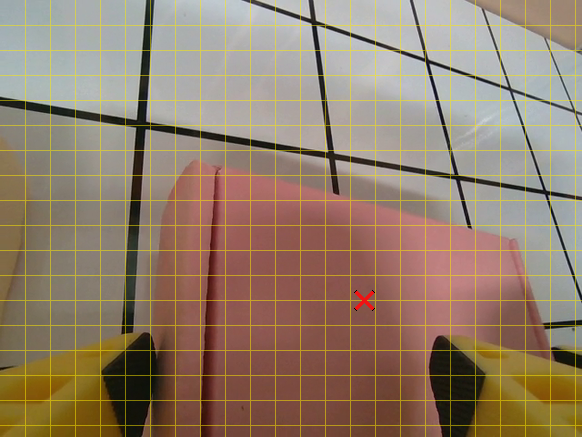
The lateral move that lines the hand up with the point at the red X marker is 2 cm right.
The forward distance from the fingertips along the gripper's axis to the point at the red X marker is 2 cm.
